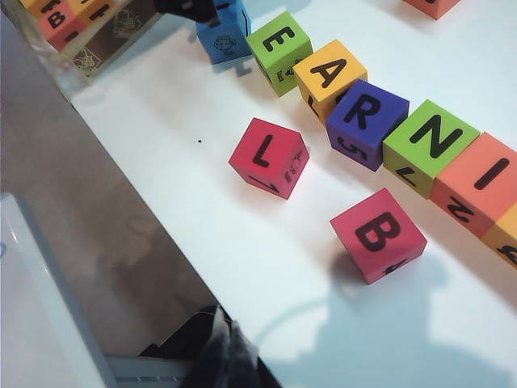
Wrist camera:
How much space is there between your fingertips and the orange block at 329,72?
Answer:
29.1 cm
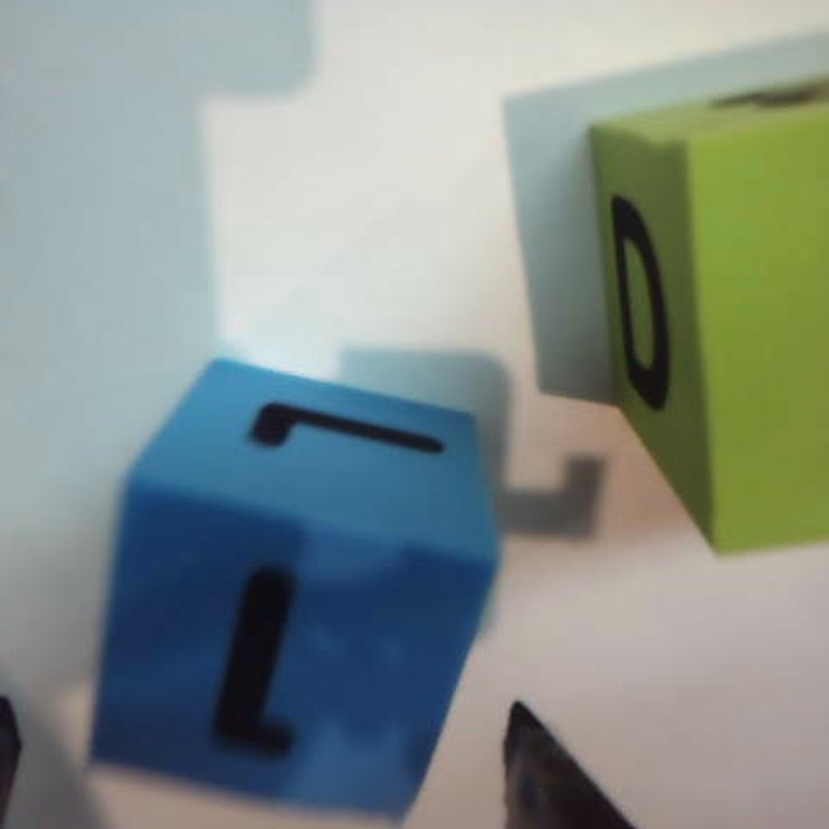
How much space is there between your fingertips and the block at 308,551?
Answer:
2.3 cm
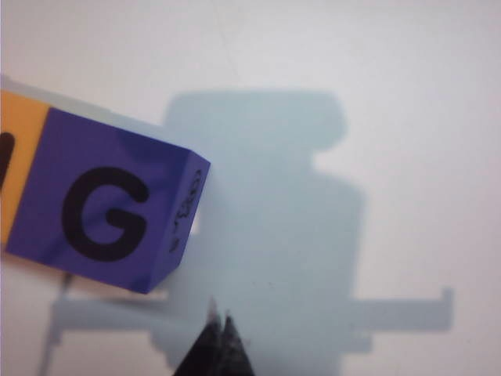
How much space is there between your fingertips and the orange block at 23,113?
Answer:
9.8 cm
